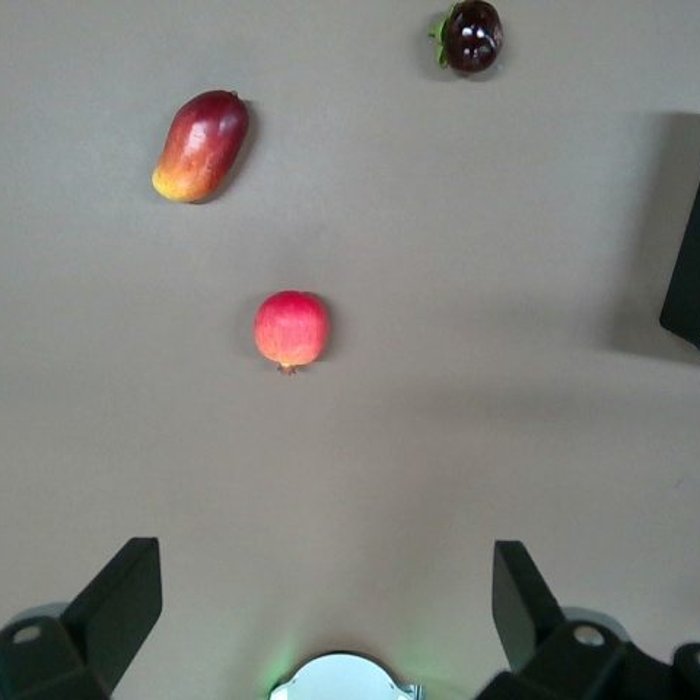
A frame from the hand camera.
Please work out how wide the pomegranate at (290, 324) is. (in centimetres)
About 7.8 cm across.

